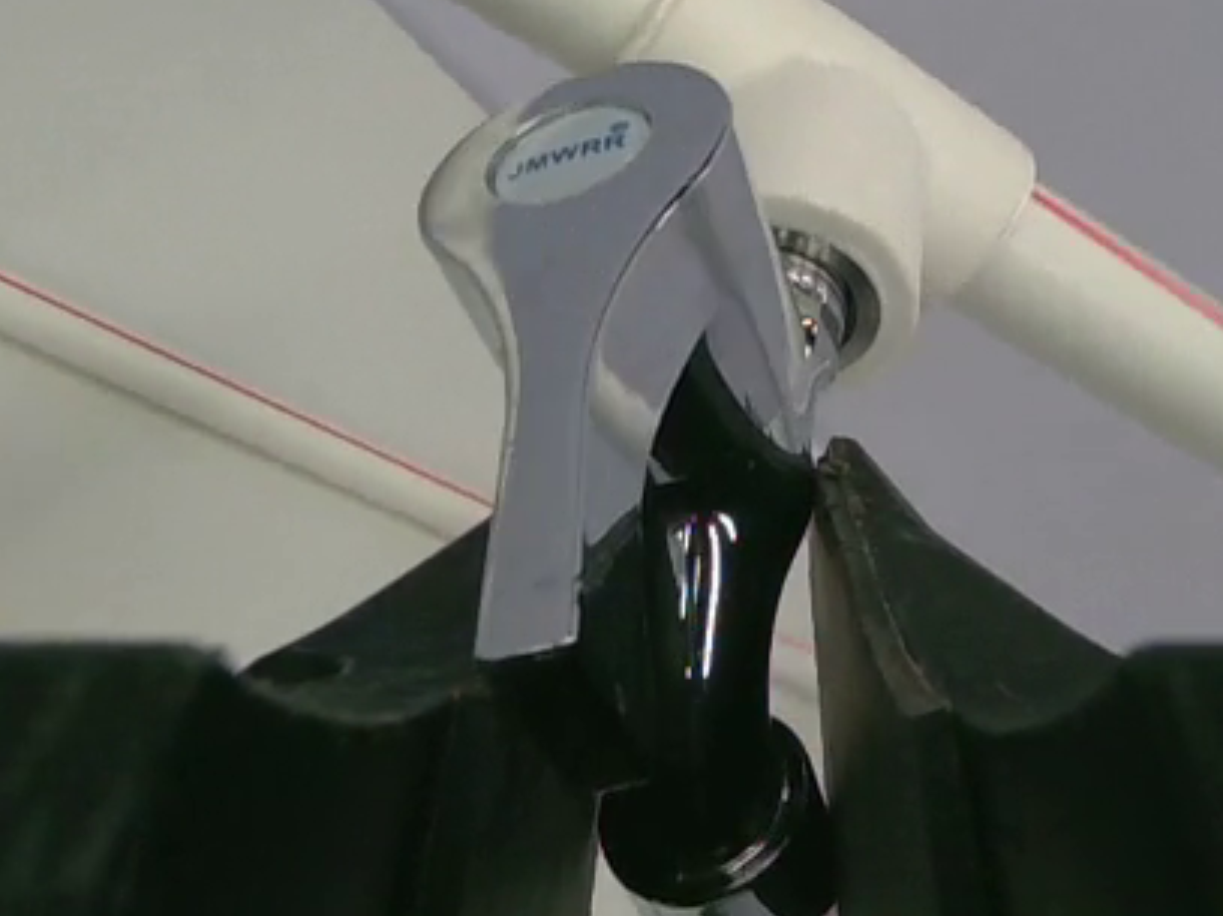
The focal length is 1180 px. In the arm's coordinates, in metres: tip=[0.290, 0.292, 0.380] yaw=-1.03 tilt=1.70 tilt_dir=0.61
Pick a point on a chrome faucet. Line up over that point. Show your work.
Chrome faucet: pixel (668, 334)
Going straight down, the gripper lands at: (715, 459)
Offset right in the image ~ -0.021 m
Offset up in the image ~ -0.020 m (measured in the arm's xy plane; from this camera angle, the point appears above the landing spot)
Image right, in the arm's axes = (cos(yaw), sin(yaw)) = (cos(-1.03), sin(-1.03)) = (0.515, -0.857)
Image up, in the arm's axes = (-sin(yaw), cos(yaw)) = (0.857, 0.515)
Move = offset right * image right + offset up * image up = -0.021 * (0.515, -0.857) + (-0.020) * (0.857, 0.515) = (-0.028, 0.008) m
New position = tip + move = (0.290, 0.292) + (-0.028, 0.008) = (0.262, 0.300) m
Length of the move = sqrt((-0.028)**2 + 0.008**2) = 0.029 m
Lined up already (within 0.02 m)? 0.029 >= 0.02, so no
